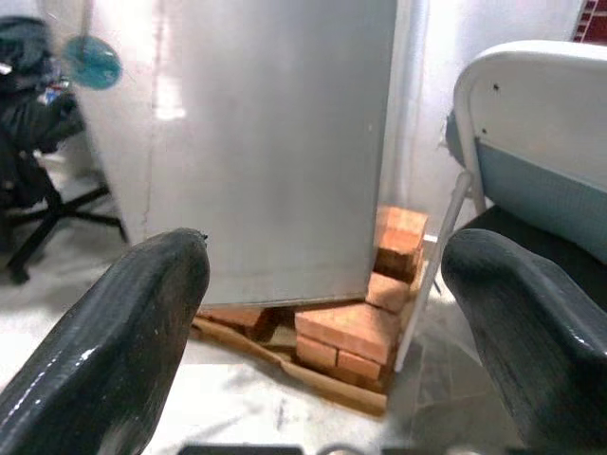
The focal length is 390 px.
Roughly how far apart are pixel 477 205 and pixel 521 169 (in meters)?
0.137

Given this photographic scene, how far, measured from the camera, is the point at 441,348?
0.956m

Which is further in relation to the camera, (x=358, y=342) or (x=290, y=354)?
(x=290, y=354)

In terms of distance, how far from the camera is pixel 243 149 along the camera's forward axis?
0.609 metres

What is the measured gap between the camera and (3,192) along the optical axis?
3.215ft

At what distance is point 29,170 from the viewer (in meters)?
1.005

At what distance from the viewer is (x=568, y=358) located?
6.0cm

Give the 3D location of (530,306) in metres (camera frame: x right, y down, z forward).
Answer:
(0.041, 0.014, 0.069)

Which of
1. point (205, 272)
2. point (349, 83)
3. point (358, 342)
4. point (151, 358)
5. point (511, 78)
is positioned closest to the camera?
point (151, 358)

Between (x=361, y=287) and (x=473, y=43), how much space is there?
59.9cm

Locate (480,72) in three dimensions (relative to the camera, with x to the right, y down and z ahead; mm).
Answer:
(224, -198, 485)

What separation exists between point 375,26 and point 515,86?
0.643 feet

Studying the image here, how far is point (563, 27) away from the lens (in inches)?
30.25

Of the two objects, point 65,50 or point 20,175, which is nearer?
point 65,50

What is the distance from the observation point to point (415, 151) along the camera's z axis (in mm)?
1023

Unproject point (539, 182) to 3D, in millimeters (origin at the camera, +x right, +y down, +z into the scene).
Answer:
(344, -66, 557)

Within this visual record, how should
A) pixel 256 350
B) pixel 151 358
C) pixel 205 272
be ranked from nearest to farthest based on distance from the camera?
pixel 151 358
pixel 205 272
pixel 256 350

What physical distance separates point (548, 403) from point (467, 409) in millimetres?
910

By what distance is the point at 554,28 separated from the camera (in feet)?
2.545

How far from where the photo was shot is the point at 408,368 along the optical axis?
0.918 m

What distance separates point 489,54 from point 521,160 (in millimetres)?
170

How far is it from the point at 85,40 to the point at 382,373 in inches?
30.80
